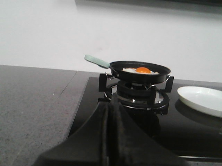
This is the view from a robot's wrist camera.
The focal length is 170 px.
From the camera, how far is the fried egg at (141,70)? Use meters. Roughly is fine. approx. 0.47 meters
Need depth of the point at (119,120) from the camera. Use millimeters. approx. 89 millimeters
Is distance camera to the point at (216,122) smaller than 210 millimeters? no
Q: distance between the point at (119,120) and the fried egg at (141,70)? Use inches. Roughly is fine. approx. 15 inches
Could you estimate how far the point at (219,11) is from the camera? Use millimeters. approx. 691 millimeters
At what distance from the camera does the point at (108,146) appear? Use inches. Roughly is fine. approx. 3 inches
